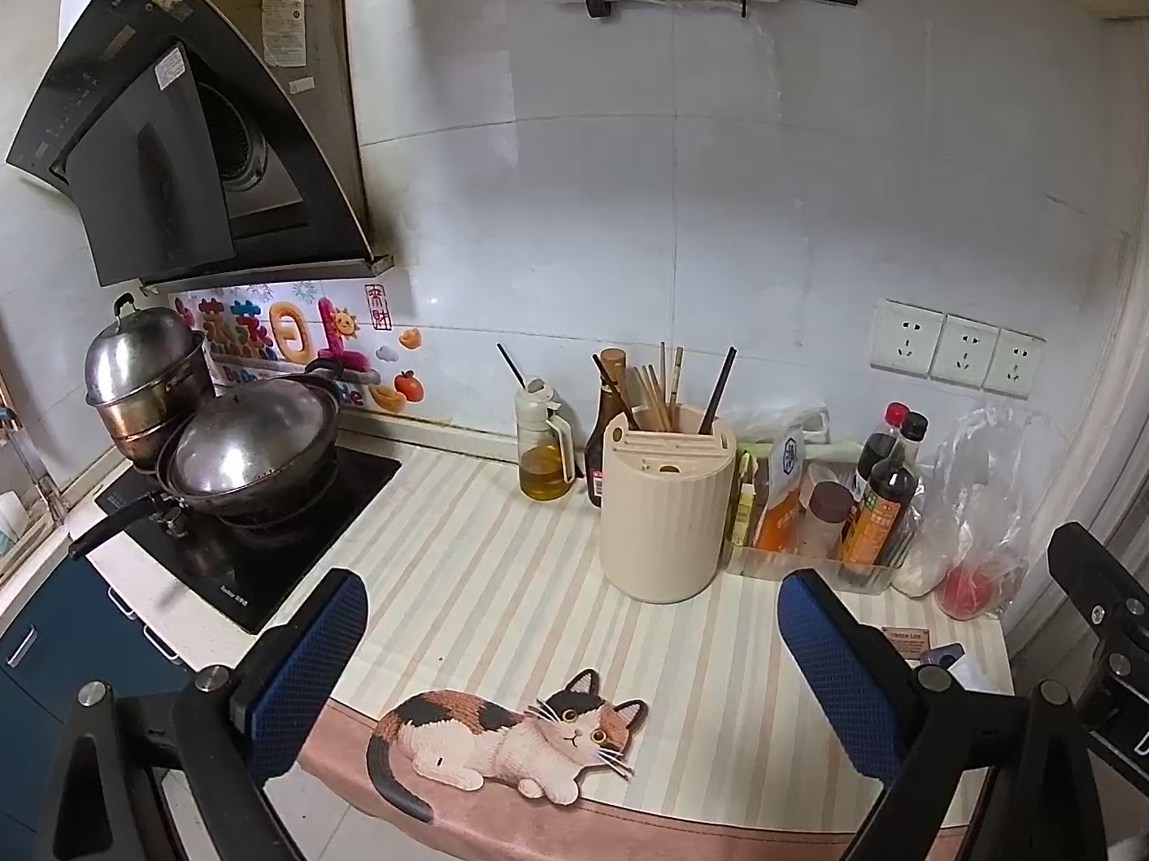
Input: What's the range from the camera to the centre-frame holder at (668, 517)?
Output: 49 cm
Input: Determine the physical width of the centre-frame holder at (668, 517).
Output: 14 cm
